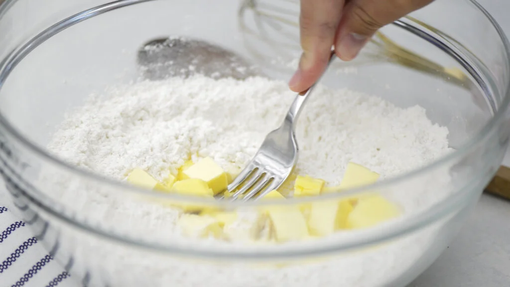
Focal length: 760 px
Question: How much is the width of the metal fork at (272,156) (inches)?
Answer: 1.0 inches.

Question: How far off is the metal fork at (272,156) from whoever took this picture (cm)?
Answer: 46.8 centimeters.

